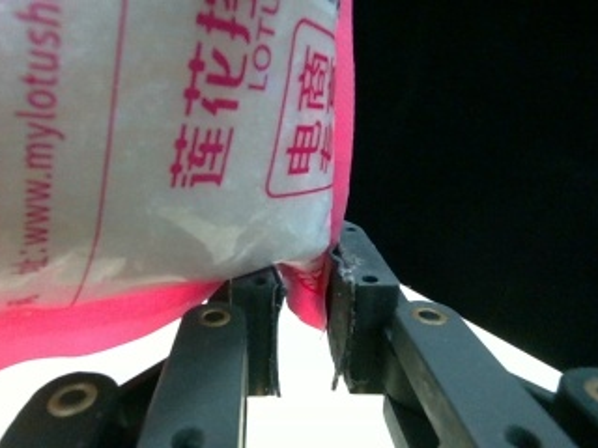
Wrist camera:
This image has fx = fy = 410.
Depth to the spot at <324, 55>, please. Give it in cm. No need to be exact.
Answer:
Its depth is about 7 centimetres.
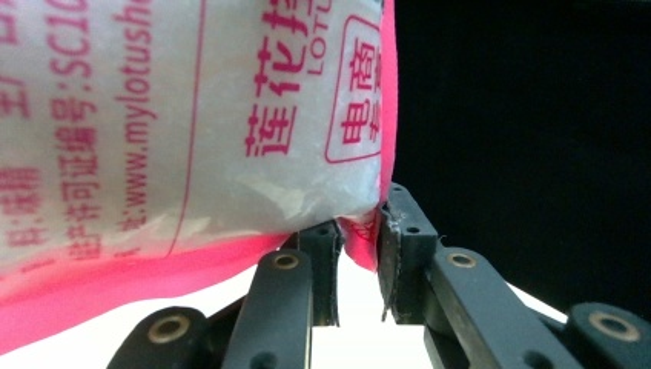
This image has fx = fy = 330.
Depth to the spot at <446, 262>, please. Give it in cm. No need to be exact.
Answer:
Its depth is about 7 centimetres.
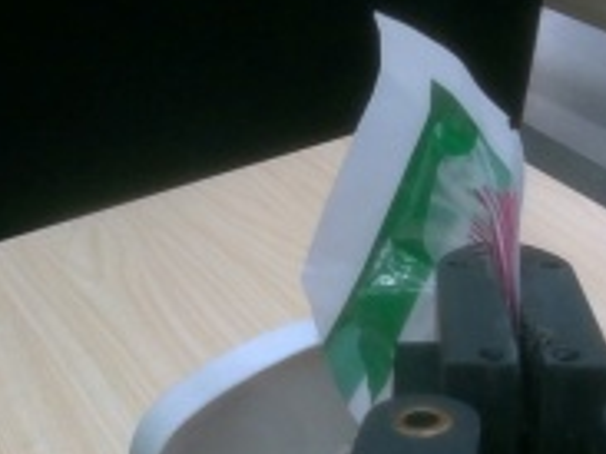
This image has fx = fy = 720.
Depth to the spot at <442, 124>, please. Give it in cm. No need to be exact.
Answer:
Its depth is about 13 centimetres.
